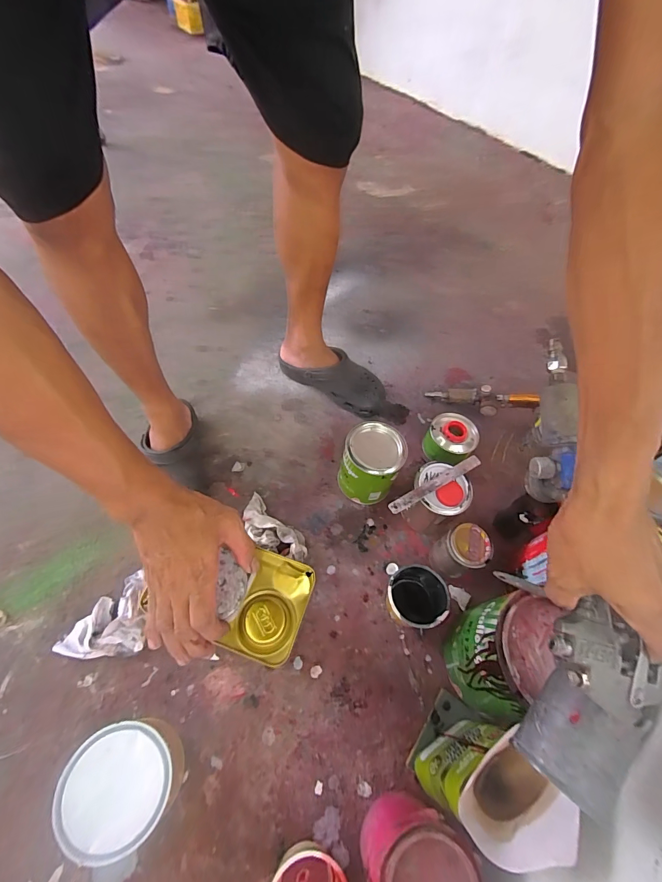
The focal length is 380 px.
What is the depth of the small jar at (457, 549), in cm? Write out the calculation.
Opposite edges: (430, 552), (493, 552)
True size ~ 11.0 cm
Size in pixels = 493 - 430 = 63 px
Depth = focal length * true size / size in pixels = 380 * 11.0 / 63 = 66.3 cm
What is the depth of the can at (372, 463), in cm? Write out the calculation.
Opposite edges: (370, 421), (370, 505)
True size ~ 15.9 cm
Size in pixels = 505 - 421 = 84 px
Depth = focal length * true size / size in pixels = 380 * 15.9 / 84 = 71.9 cm
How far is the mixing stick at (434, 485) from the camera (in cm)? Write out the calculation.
Opposite edges: (389, 511), (478, 457)
True size ~ 18.0 cm
Size in pixels = sqrt((478 - 389)**2 + (511 - 457)**2) = 104 px
Depth = focal length * true size / size in pixels = 380 * 18.0 / 104 = 65.8 cm
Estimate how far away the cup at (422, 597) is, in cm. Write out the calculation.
Opposite edges: (418, 565), (418, 629)
True size ~ 10.6 cm
Size in pixels = 629 - 565 = 64 px
Depth = focal length * true size / size in pixels = 380 * 10.6 / 64 = 62.9 cm
